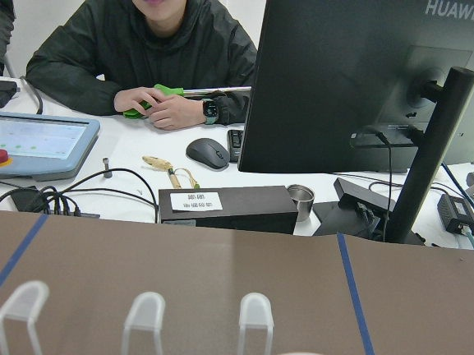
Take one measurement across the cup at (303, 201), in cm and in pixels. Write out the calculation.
Physical span ≈ 6.5 cm
Opposite edges: (298, 185), (308, 217)
Apparent span = √((308 − 298)² + (217 − 185)²) = 34 px
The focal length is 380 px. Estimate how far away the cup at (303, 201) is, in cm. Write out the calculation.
Distance = focal length × physical span / apparent span = 380 × 6.5 / 34 = 72.6 cm
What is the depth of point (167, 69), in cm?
105.4
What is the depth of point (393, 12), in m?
0.487
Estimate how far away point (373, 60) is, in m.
0.522
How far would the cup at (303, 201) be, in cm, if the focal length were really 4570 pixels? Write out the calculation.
Distance = focal length × physical span / apparent span = 4570 × 6.5 / 34 = 873.7 cm
